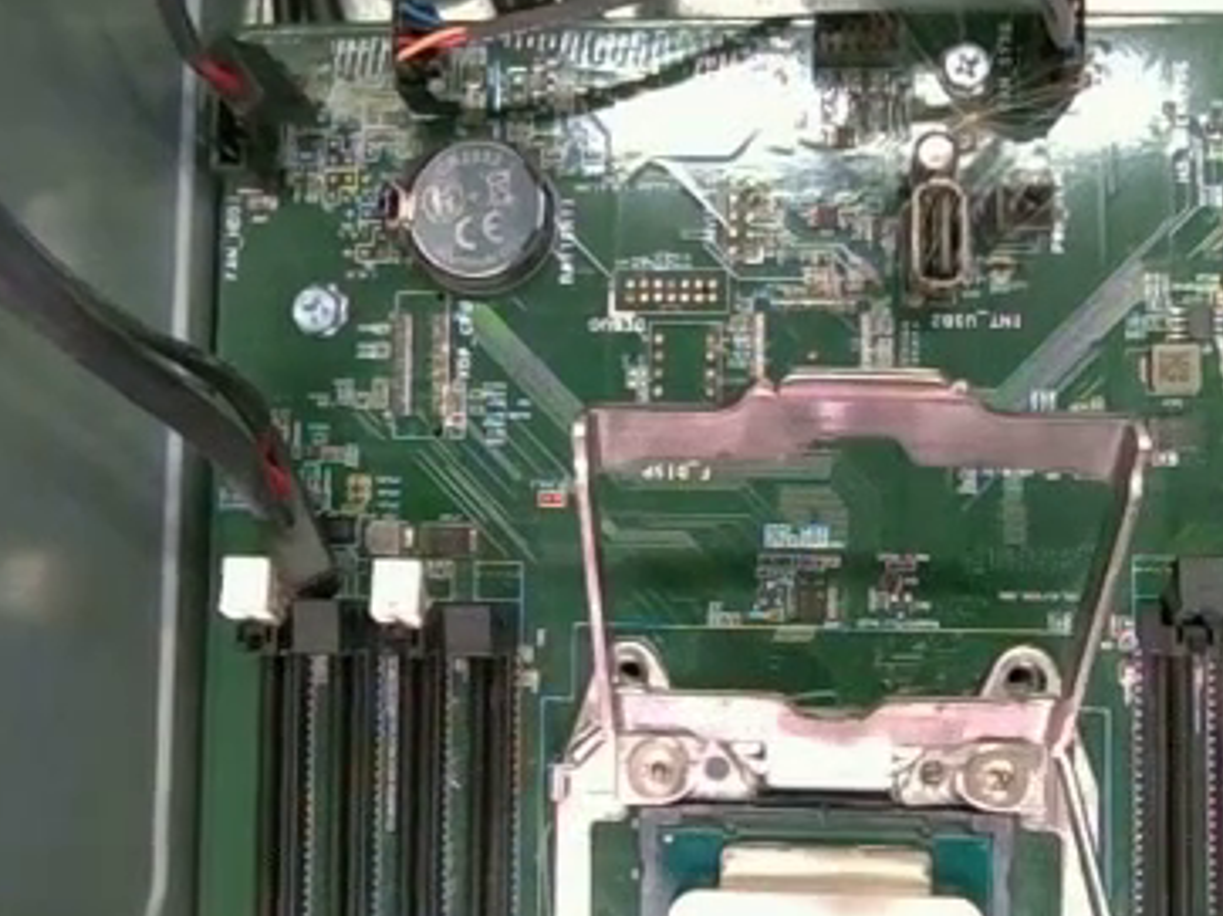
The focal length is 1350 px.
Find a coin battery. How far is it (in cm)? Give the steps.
Pixel: (484, 211)
Edge pixels: (423, 161), (533, 271)
Span in pixels = √((533 − 423)² + (271 − 161)²) = 156 px
Physical span ≈ 2.3 cm
Distance = focal length × physical span ÷ span in pixels = 1350 × 2.3 ÷ 156 = 19.9 cm
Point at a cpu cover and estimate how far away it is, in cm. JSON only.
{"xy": [944, 414], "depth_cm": 14.0}
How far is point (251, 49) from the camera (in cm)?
18.4
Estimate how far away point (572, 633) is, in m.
0.193
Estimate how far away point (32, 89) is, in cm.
15.5
